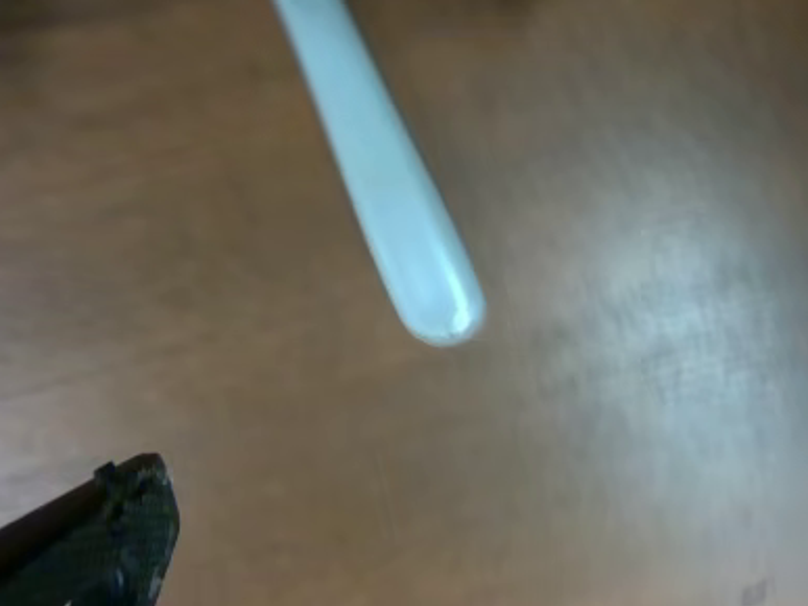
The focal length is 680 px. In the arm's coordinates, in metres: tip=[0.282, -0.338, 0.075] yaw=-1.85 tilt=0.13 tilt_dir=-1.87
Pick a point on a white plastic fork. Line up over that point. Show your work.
White plastic fork: pixel (426, 270)
Going straight down, the gripper lands at: (463, 259)
Error right in the picture ~ -0.009 m
Error up in the picture ~ -0.002 m
Picture right, in the arm's axes = (cos(yaw), sin(yaw)) = (cos(-1.85), sin(-1.85)) = (-0.276, -0.961)
Picture up, in the arm's axes = (-sin(yaw), cos(yaw)) = (0.961, -0.276)
Move = error right * picture right + error up * picture up = -0.009 * (-0.276, -0.961) + (-0.002) * (0.961, -0.276) = (0.001, 0.009) m
New position = tip + move = (0.282, -0.338) + (0.001, 0.009) = (0.283, -0.329) m
Distance to move = sqrt(0.001**2 + 0.009**2) = 0.009 m
Lined up before moving (within 0.02 m)? 0.009 < 0.02, so yes
